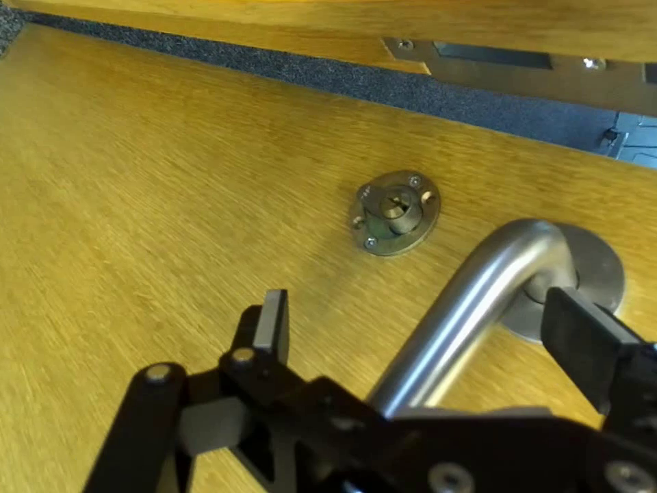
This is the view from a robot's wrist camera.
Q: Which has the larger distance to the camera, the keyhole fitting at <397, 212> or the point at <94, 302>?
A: The point at <94, 302> sits farther back.
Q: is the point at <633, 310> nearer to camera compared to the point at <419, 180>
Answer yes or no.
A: yes
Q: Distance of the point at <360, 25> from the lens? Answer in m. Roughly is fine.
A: About 0.19 metres.
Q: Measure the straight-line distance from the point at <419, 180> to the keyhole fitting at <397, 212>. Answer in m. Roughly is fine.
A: Best guess: 0.03 metres.
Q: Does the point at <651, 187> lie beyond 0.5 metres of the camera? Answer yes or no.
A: no
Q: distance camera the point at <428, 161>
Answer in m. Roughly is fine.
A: I'd say 0.25 metres.
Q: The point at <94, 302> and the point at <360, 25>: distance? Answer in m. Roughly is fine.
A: 0.27 metres or so.
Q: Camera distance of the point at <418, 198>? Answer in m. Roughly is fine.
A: 0.24 metres, roughly.
